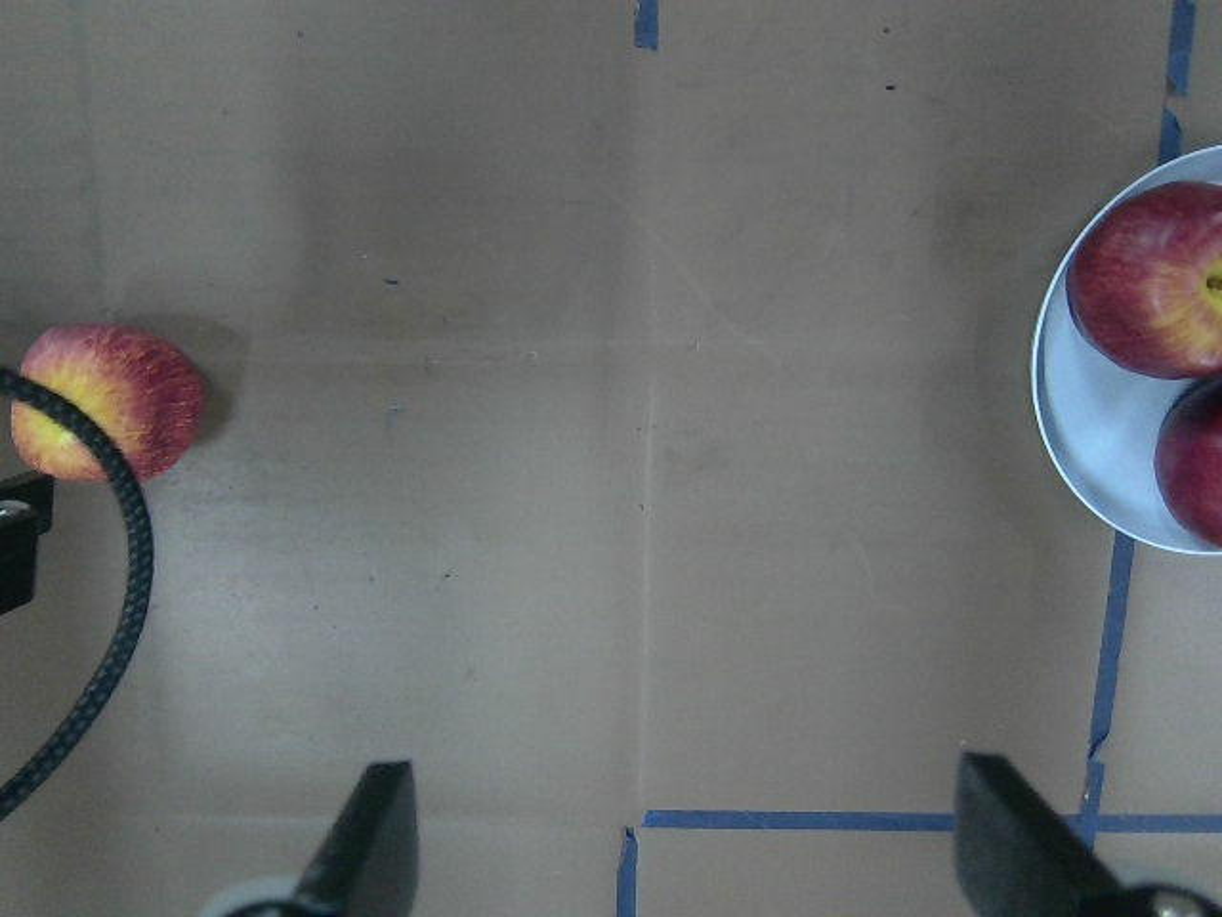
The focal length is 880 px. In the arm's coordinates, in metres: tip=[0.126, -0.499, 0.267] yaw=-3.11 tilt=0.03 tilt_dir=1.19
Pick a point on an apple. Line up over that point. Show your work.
Apple: at (1142, 285)
Going straight down, the gripper lands at: (648, 513)
Error right in the image ≈ 0.191 m
Error up in the image ≈ 0.100 m
Image right, in the arm's axes = (cos(yaw), sin(yaw)) = (cos(-3.11), sin(-3.11)) = (-1.000, -0.032)
Image up, in the arm's axes = (-sin(yaw), cos(yaw)) = (0.032, -1.000)
Move = error right × image right + error up × image up = 0.191 × (-1.000, -0.032) + 0.100 × (0.032, -1.000) = (-0.188, -0.106) m
Goal = tip + move = (0.126, -0.499) + (-0.188, -0.106) = (-0.062, -0.605) m
Length of the move = √((-0.188)² + (-0.106)²) = 0.216 m
Lined up to begin with (within 0.02 m)? 0.216 ≥ 0.02, so no
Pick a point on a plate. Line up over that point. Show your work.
Plate: at (1100, 411)
Going straight down, the gripper lands at: (648, 513)
Error right in the image ≈ 0.213 m
Error up in the image ≈ 0.045 m
Image right, in the arm's axes = (cos(yaw), sin(yaw)) = (cos(-3.11), sin(-3.11)) = (-1.000, -0.032)
Image up, in the arm's axes = (-sin(yaw), cos(yaw)) = (0.032, -1.000)
Move = error right × image right + error up × image up = 0.213 × (-1.000, -0.032) + 0.045 × (0.032, -1.000) = (-0.212, -0.052) m
Goal = tip + move = (0.126, -0.499) + (-0.212, -0.052) = (-0.086, -0.551) m
Length of the move = √((-0.212)² + (-0.052)²) = 0.218 m
Lined up to begin with (within 0.02 m)? 0.218 ≥ 0.02, so no
